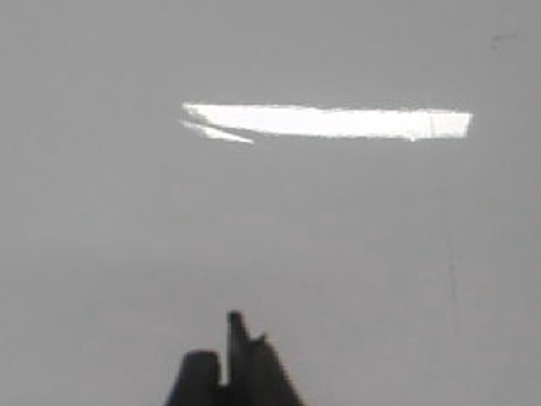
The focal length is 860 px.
What's the camera's distance to the point at (373, 200) (metres)?

0.343 m

What's the distance to the point at (39, 256) from the camera position (metres)?

0.345 m

Can you tell how far the point at (421, 275) is from the camera (metres)?

0.343 m

Roughly how far is the point at (39, 256) from the point at (168, 41) in the actual scene (metres)?

0.102 m

